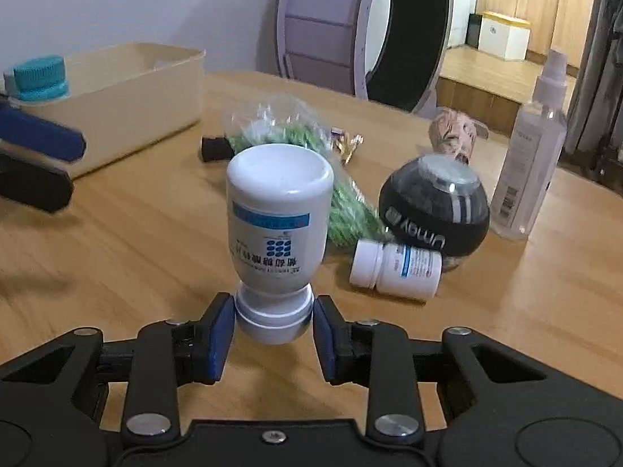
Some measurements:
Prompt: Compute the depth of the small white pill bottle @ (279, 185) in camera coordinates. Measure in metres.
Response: 0.102

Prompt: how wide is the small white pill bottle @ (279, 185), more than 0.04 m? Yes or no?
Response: no

